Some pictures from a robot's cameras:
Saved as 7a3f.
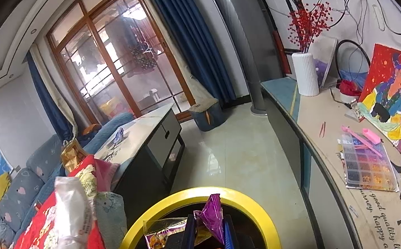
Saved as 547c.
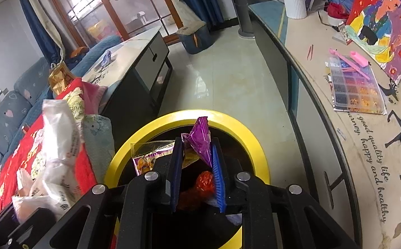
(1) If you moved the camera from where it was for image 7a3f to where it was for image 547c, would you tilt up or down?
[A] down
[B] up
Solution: A
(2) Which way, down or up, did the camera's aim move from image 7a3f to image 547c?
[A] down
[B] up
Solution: A
